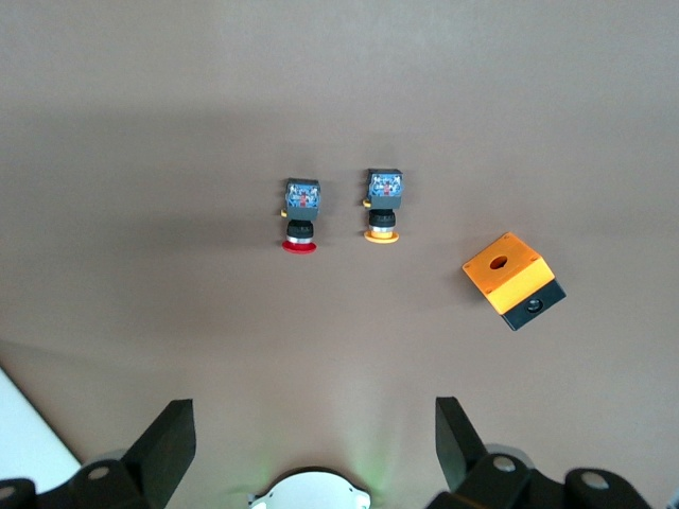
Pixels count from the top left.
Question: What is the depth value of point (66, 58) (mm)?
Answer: 371 millimetres

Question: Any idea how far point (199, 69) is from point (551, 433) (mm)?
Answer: 708 millimetres

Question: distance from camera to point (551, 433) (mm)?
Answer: 650 millimetres

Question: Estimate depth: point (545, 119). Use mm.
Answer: 436 millimetres

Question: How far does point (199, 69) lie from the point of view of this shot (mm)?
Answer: 385 millimetres

